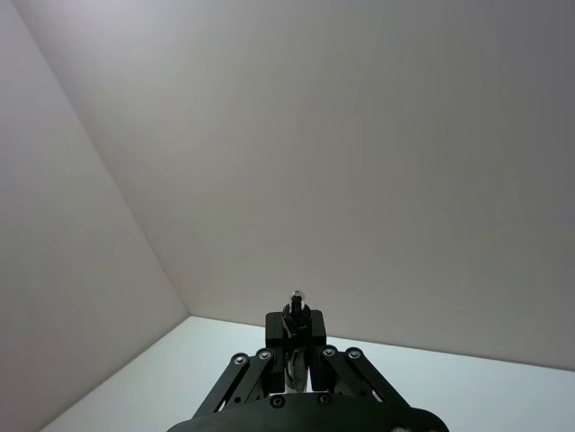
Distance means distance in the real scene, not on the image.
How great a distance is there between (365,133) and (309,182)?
116mm

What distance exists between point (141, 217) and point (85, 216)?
0.405 feet

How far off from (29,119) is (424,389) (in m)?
0.89

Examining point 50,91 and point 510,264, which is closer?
point 510,264

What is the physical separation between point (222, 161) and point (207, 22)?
208mm

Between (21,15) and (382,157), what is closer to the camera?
(382,157)

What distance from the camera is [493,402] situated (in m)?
0.38

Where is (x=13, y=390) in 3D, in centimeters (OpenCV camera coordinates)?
(-54.4, 34.7, 69.6)

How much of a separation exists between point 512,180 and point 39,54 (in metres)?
0.92

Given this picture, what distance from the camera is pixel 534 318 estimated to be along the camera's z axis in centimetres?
39.9

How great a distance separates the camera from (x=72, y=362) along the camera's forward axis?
0.77 metres

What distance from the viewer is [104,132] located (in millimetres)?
781

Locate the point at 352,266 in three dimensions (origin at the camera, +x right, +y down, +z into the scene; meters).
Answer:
(0.096, 0.075, 0.526)

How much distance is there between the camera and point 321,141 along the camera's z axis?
0.45 meters

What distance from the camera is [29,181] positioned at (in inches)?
29.19

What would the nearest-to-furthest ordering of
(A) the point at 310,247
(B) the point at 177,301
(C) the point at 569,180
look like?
(C) the point at 569,180
(A) the point at 310,247
(B) the point at 177,301

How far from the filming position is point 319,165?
1.538 feet

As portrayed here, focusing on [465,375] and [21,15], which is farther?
[21,15]

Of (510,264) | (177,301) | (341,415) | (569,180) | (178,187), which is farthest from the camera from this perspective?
(177,301)

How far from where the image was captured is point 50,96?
771 mm

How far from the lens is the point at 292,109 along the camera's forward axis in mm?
451

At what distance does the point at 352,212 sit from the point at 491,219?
164mm

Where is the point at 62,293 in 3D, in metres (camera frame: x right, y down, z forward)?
(-0.494, 0.170, 0.771)
